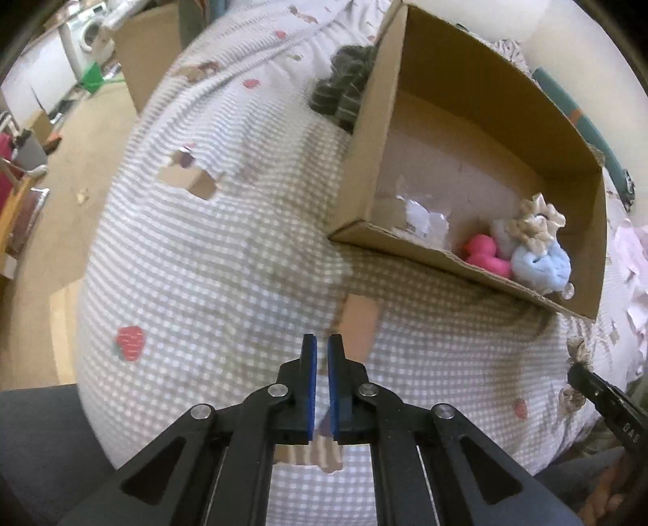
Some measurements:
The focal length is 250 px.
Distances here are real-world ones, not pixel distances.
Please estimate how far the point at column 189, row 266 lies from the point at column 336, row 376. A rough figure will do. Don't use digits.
five inches
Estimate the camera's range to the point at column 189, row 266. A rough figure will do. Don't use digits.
six inches
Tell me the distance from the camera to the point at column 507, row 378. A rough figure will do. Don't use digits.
seven inches
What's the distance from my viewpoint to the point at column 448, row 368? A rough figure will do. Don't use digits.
six inches
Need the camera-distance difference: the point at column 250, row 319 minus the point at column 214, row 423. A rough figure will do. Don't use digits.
three inches
